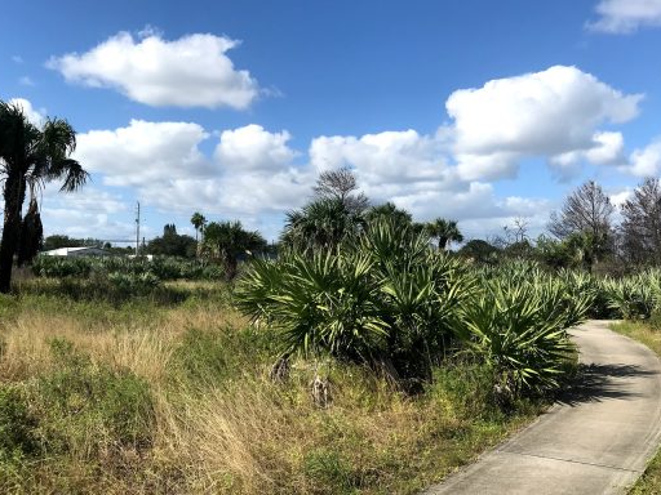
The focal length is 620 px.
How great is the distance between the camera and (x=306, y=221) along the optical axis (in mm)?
22272

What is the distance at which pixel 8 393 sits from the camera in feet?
20.9

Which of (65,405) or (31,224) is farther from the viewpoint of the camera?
(31,224)

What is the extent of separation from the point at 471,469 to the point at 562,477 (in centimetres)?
80

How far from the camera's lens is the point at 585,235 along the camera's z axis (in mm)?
41735

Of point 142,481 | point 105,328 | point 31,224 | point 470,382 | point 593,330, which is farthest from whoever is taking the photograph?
point 31,224

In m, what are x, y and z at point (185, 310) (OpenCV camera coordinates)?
(-4.14, 1.78, 17.68)

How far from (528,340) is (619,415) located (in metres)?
1.43

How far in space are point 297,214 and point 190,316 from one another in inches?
304

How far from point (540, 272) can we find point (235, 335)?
9.61m

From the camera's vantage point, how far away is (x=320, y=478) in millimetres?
5294

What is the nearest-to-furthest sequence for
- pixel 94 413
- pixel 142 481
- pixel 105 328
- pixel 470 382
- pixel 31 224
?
1. pixel 142 481
2. pixel 94 413
3. pixel 470 382
4. pixel 105 328
5. pixel 31 224

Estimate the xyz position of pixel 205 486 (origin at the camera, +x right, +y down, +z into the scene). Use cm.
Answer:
(-104, 200, 519)

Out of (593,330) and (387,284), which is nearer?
(387,284)

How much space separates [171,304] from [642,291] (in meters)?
16.5

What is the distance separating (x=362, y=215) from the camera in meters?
24.8

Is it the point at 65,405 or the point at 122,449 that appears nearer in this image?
the point at 122,449

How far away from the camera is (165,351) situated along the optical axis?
34.9ft

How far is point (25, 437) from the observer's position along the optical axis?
5878mm

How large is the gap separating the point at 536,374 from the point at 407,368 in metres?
1.83

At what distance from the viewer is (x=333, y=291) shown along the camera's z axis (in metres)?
8.35

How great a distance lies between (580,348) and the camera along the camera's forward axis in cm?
1457

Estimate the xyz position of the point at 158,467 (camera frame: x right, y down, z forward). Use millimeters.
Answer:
(-1584, 2024, 5705)
